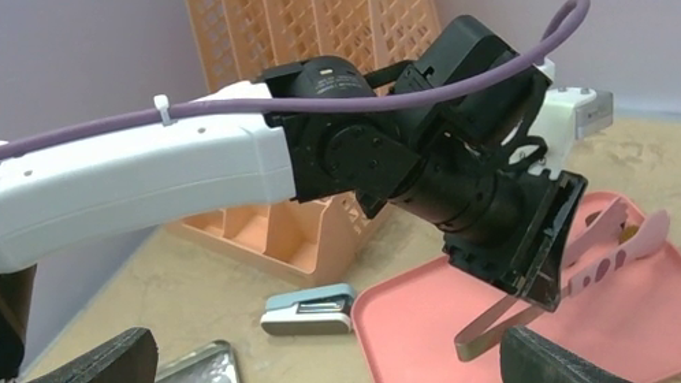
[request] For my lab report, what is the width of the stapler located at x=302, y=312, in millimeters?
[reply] 49 mm
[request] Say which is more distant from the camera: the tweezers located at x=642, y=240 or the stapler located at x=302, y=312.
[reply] The stapler
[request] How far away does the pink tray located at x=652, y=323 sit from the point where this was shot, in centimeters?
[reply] 51.4 cm
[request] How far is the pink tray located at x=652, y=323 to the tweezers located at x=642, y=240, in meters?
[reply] 0.080 m
